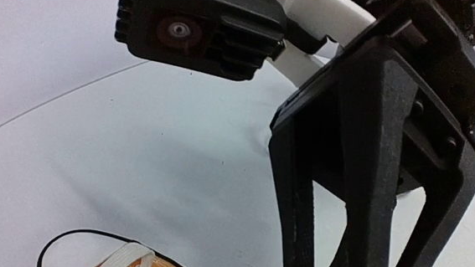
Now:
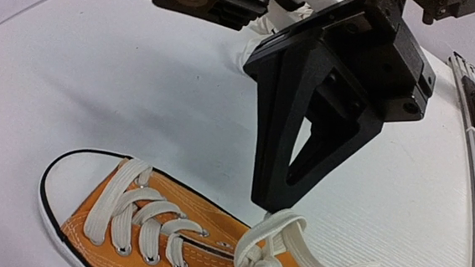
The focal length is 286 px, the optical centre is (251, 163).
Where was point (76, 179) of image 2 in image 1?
[74, 259]
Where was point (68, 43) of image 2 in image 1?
[96, 128]
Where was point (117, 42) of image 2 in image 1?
[143, 129]
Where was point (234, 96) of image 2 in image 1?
[262, 180]
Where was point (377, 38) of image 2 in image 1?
moved
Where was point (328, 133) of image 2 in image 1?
moved
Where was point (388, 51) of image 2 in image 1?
moved
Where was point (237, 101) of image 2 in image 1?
[265, 186]
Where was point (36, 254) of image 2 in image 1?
out of view
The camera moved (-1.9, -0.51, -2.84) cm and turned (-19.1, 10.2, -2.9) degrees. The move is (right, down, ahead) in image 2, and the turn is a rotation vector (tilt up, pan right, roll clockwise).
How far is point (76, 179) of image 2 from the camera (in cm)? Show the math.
Match in image 1: (74, 259)
Lens distortion: too large to triangulate
Depth ≈ 15.4 cm
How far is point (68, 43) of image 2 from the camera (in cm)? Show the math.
Match in image 1: (96, 128)
Lens distortion: too large to triangulate
Depth ≈ 28.0 cm
